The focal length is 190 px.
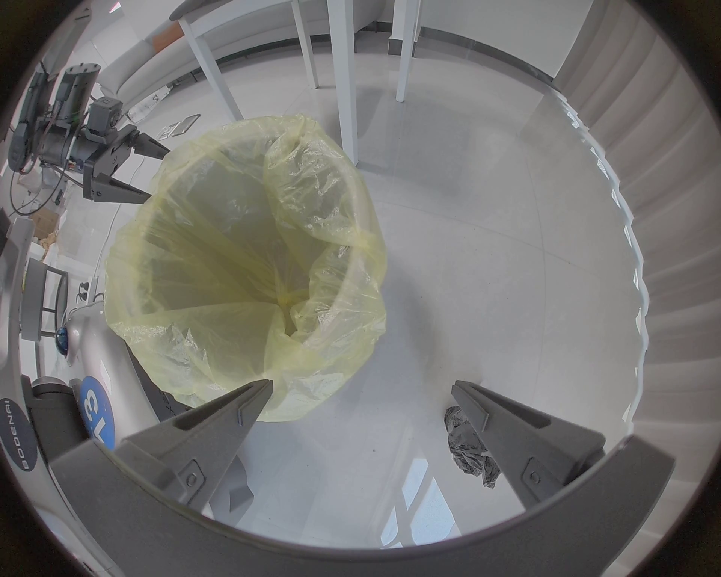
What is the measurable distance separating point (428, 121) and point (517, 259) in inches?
17.78

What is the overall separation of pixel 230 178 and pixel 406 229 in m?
0.31

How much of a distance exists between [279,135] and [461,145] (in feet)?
1.71

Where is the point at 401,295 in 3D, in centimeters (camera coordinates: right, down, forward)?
(7.7, 1.1, 34.7)

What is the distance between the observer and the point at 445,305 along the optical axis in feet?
1.11

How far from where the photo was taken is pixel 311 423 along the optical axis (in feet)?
1.01

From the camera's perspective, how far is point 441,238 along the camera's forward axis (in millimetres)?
360

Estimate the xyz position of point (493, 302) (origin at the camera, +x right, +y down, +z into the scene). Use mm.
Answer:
(264, 26, 333)

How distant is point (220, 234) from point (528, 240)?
0.57 metres

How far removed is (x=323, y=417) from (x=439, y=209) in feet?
1.53

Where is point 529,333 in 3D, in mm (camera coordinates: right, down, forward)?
(354, 91, 315)

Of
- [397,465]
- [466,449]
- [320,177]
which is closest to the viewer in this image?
[320,177]

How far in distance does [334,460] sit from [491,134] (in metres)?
0.93

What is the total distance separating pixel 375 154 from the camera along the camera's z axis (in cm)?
40.7

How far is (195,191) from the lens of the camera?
0.13 meters

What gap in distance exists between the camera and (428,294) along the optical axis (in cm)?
34.3

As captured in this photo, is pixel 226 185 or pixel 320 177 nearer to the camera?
pixel 320 177

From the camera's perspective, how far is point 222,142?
0.12 meters

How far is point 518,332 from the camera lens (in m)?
0.32

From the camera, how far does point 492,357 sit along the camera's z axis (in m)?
0.31

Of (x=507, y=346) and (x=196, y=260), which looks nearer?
(x=196, y=260)

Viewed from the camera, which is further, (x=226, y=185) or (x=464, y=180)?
(x=464, y=180)

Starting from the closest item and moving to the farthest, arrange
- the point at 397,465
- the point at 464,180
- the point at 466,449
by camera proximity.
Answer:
the point at 466,449 < the point at 397,465 < the point at 464,180
